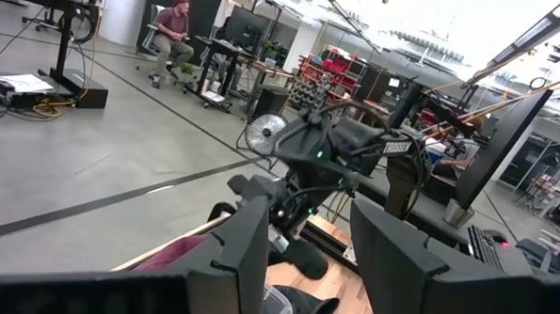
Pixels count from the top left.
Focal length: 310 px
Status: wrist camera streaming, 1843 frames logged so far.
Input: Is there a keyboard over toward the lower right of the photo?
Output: Yes, a dark keyboard can be seen near the lower right.
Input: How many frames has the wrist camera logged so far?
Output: 1843 frames
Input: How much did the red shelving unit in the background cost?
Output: I can't tell what the red shelving cost from a photo.
Input: What's the as-the-crow-flies distance from the point near (264, 132) to the grey floor near (67, 164) (m)? Format: JSON
Output: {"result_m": 1.97}
Input: I'd like to know the distance between pixel (115, 215) and the seated person near (170, 28). Measure in m. Format: JSON
Output: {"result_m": 3.74}
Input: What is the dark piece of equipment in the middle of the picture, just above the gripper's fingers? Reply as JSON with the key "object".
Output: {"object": "black robot arm"}
